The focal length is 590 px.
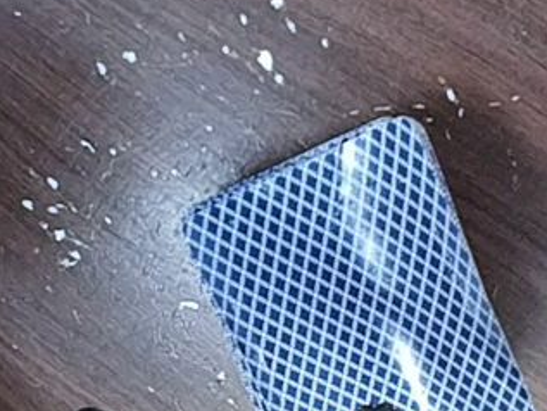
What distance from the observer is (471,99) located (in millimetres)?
142

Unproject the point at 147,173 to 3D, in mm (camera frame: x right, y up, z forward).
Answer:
(-36, 9, 166)

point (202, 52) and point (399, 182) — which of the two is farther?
point (202, 52)

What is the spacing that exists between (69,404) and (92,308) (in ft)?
0.14

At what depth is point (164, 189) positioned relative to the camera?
0.545 feet

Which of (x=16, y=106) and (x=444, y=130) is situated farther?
(x=16, y=106)

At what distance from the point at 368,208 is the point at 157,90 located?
0.229ft

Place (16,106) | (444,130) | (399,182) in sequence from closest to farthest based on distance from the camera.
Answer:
(399,182), (444,130), (16,106)

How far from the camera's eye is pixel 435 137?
14.6 cm

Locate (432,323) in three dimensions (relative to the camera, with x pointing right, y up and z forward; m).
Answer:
(0.036, -0.027, 0.129)

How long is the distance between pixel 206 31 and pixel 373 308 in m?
0.08

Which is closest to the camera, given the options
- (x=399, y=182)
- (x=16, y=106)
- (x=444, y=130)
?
(x=399, y=182)

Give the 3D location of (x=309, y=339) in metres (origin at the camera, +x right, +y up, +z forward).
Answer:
(0.009, -0.031, 0.134)

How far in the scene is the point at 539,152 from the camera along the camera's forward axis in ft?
0.46

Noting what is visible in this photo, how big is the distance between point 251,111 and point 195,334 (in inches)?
2.74

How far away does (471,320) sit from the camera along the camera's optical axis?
0.407ft

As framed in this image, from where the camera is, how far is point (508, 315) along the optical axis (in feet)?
0.50

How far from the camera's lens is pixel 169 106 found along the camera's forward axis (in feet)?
0.53

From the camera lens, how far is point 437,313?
0.13 metres

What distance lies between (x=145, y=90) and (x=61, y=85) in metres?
0.03

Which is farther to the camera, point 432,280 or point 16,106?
point 16,106

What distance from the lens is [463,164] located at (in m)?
0.15

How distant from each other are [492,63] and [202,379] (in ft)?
0.41
